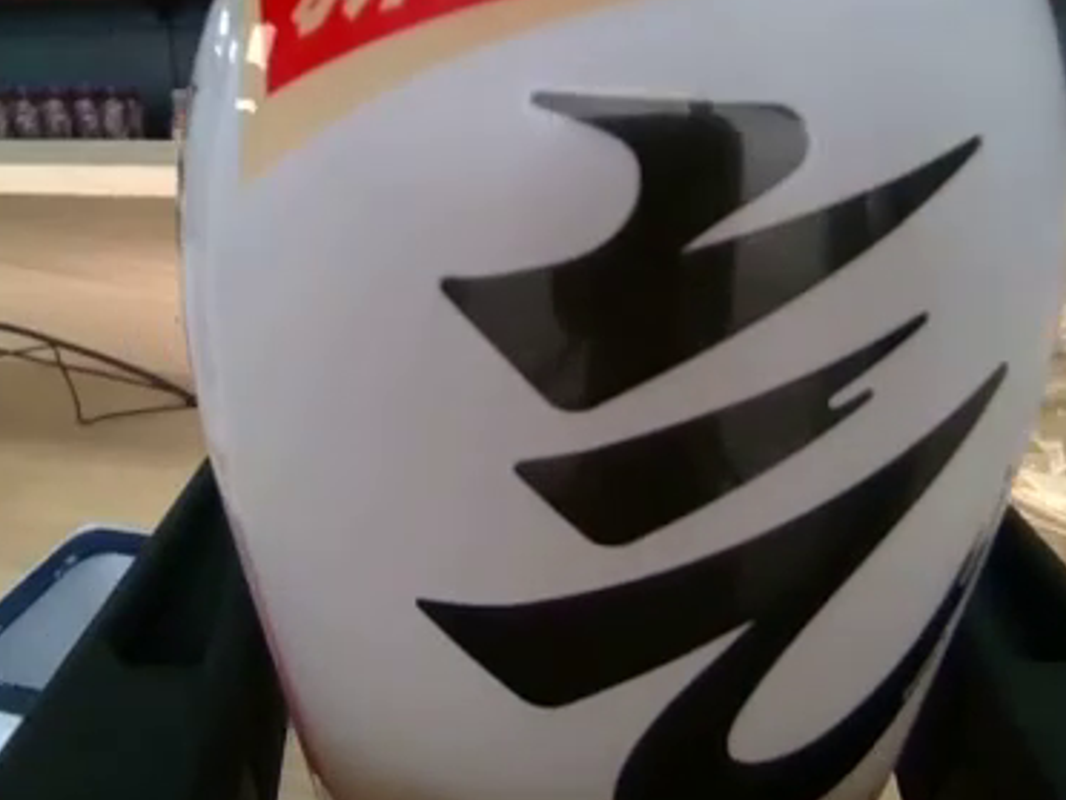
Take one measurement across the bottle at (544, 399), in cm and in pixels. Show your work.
True size ≈ 6.1 cm
Edge pixels: (208, 401), (1039, 397)
Apparent size = √((1039 − 208)² + (401 − 397)²) = 831 px
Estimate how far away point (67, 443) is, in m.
0.61
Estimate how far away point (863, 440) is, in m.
0.06
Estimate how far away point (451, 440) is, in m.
0.06
